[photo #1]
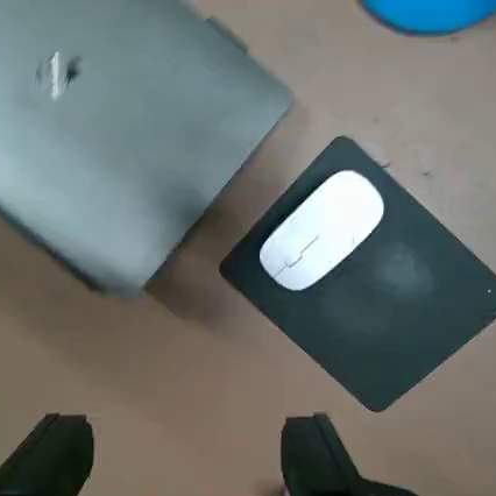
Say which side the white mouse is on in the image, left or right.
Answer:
Right.
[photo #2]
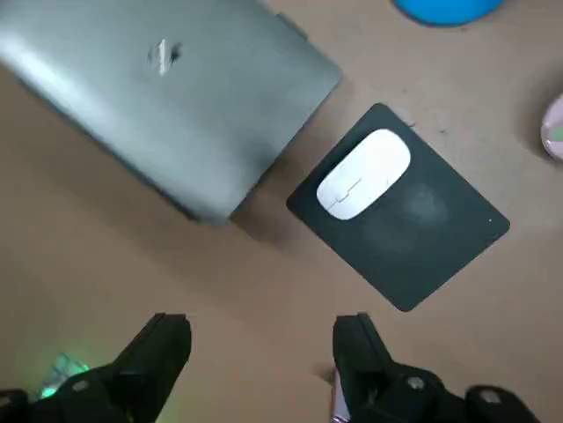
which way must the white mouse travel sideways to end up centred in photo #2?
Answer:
Left.
